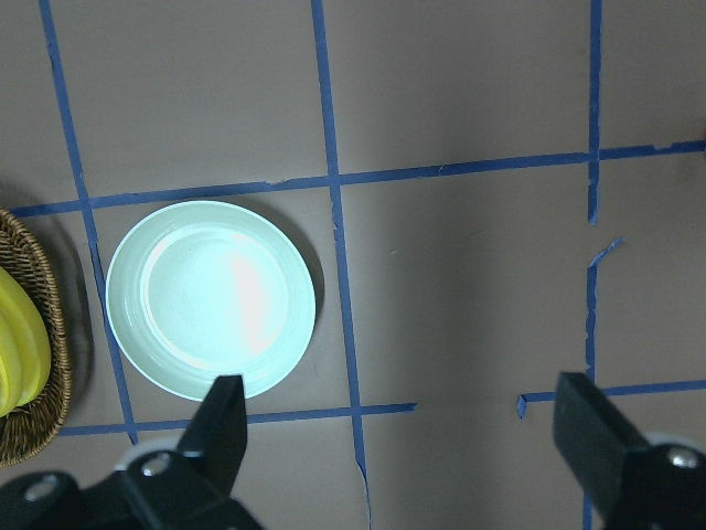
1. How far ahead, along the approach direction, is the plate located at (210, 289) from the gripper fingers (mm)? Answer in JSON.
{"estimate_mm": 331}
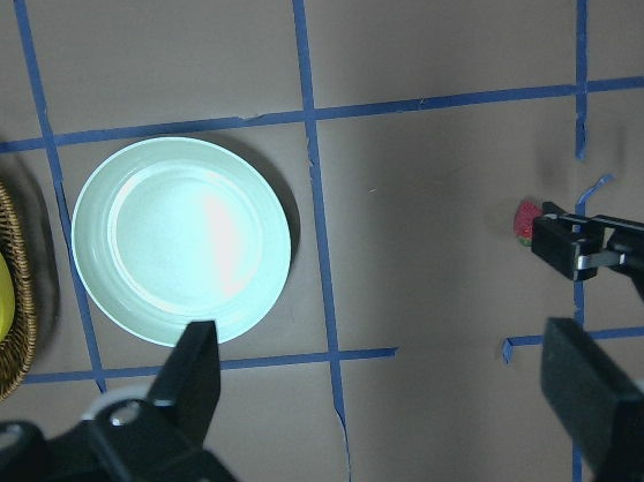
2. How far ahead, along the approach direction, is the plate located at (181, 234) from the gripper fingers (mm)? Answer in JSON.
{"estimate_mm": 331}
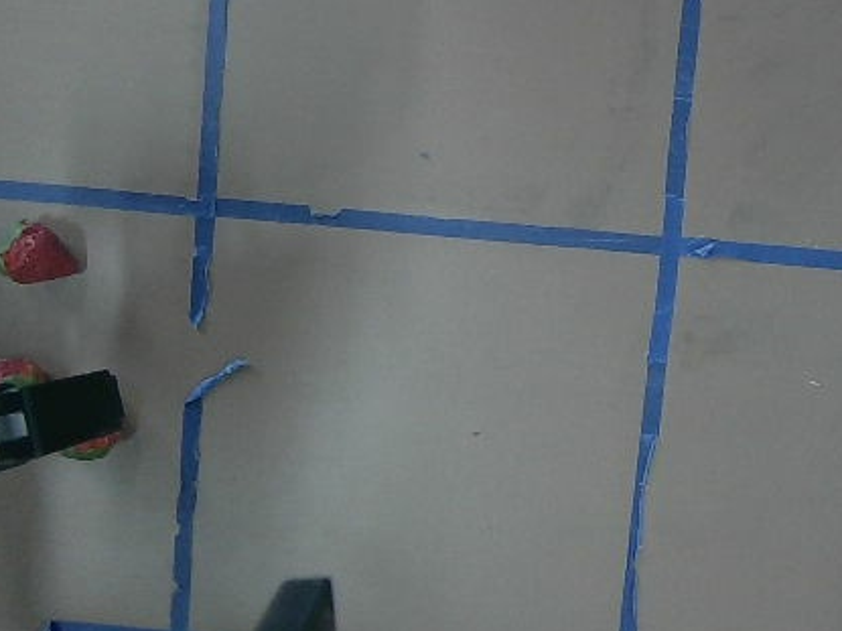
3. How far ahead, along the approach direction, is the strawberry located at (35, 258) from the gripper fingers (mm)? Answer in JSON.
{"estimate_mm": 308}
